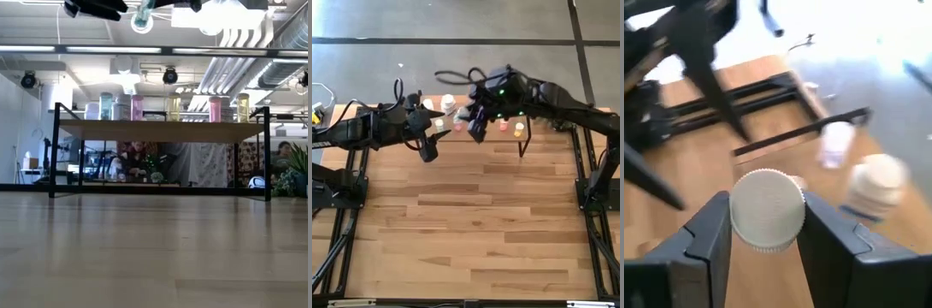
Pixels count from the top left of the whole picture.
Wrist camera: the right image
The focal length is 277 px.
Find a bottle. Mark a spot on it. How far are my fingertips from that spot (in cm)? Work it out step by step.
Where the fingertips would meet: pixel (764, 201), depth: about 10.9 cm
Bottle: pixel (766, 210), depth: about 9.3 cm
Ahead = object depth - fingertip depth = 9.3 - 10.9 = -1.6 cm
Right of the fingertips: about -0.1 cm
Down from the fingertips: about 0.0 cm
Straight-line distance = sqrt(ahead^2 + right^2 + down^2) = sqrt((-1.6)^2 + (-0.1)^2 + 0.0^2) = 1.6 cm
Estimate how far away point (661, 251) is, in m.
0.060
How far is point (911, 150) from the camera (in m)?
1.495
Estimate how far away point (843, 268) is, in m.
0.064
